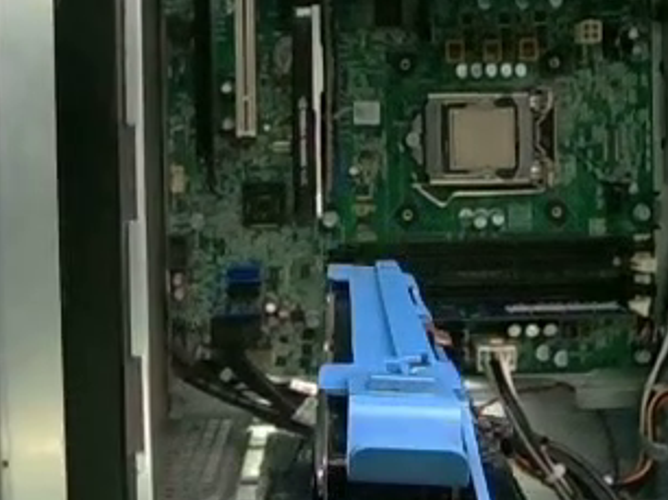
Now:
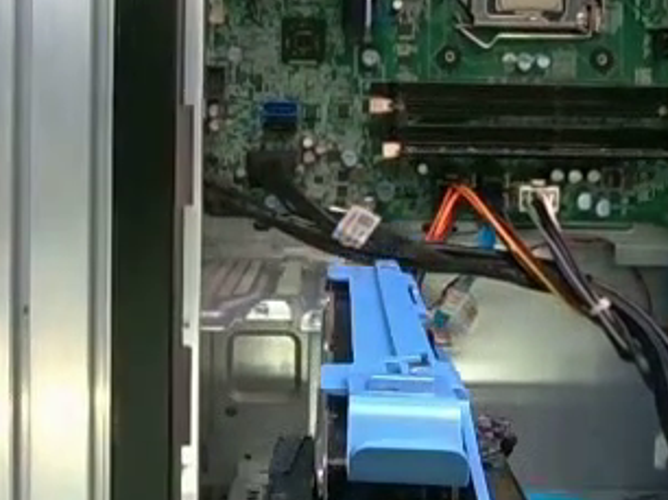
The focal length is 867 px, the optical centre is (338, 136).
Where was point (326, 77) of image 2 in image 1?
[287, 239]
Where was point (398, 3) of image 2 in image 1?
[355, 164]
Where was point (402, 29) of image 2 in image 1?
[360, 189]
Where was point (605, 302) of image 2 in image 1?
[560, 469]
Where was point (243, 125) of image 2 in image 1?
[208, 289]
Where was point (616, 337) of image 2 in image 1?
out of view
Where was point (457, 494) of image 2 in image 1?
on the gripper
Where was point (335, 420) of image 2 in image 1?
on the gripper
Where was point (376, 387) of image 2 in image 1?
on the gripper
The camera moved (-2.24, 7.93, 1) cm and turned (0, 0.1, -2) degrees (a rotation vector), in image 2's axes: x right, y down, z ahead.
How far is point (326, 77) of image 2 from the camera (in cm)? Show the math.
In image 1: (287, 239)
Lens distortion: small
Without the rotation = (287, 239) rotated by (0, -0.1, 2) degrees = (282, 237)
Parallax in y = 237 − 77 = 160 px
Pixels from centre = 237 − 136 = 101 px
Depth = (focal length × move down − pixels from centre × move ahead) / parallax = (867 × 7.93 − 101 × 1) / 160 = (6875.31 − 101) / 160 = 6774.31 / 160 = 42.3 cm
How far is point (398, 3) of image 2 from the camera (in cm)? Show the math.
In image 1: (355, 164)
Lens distortion: small
Without the rotation = (355, 164) rotated by (0, -0.1, 2) degrees = (352, 165)
Parallax in y = 165 − 3 = 162 px
Pixels from centre = 165 − 136 = 29 px
Depth = (focal length × move down − pixels from centre × move ahead) / parallax = (867 × 7.93 − 29 × 1) / 162 = (6875.31 − 29) / 162 = 6846.31 / 162 = 42.3 cm
